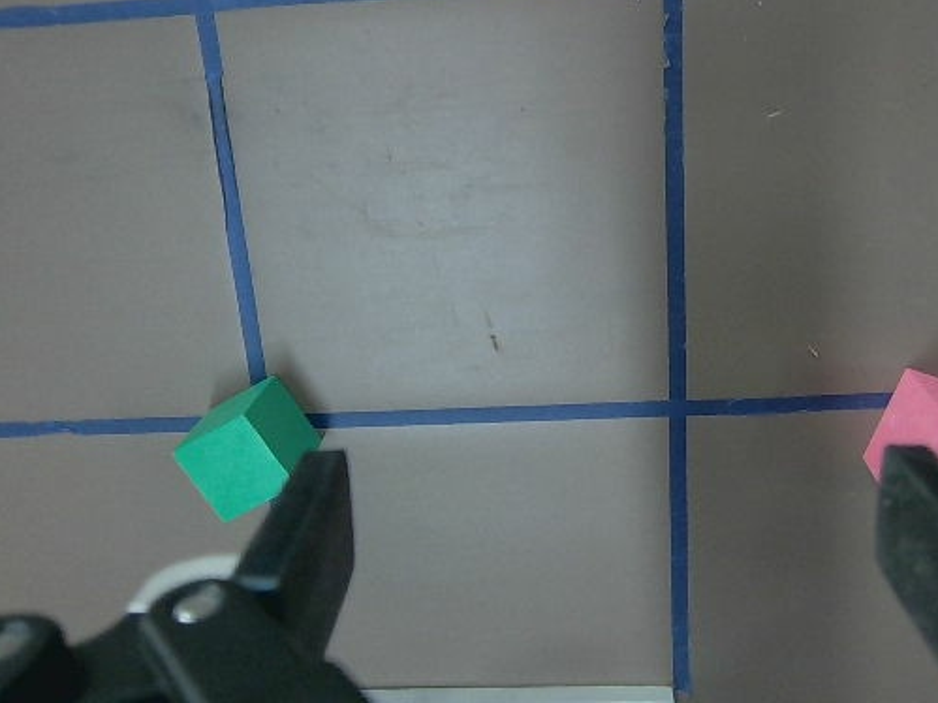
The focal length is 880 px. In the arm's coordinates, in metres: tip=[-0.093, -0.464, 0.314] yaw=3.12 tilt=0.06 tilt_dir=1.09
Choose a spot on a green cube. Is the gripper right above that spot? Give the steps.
Green cube: at (241, 453)
Going straight down, the gripper lands at: (600, 171)
Gap right in the picture ≈ -0.188 m
Gap up in the picture ≈ -0.137 m
Picture right, in the arm's axes = (cos(yaw), sin(yaw)) = (cos(3.12), sin(3.12)) = (-1.000, 0.022)
Picture up, in the arm's axes = (-sin(yaw), cos(yaw)) = (-0.022, -1.000)
Move = gap right * picture right + gap up * picture up = -0.188 * (-1.000, 0.022) + (-0.137) * (-0.022, -1.000) = (0.191, 0.133) m
Goal = tip + move = (-0.093, -0.464) + (0.191, 0.133) = (0.098, -0.331) m
Distance to move = sqrt(0.191^2 + 0.133^2) = 0.233 m
Lined up (within 0.02 m)? 0.233 >= 0.02, so no
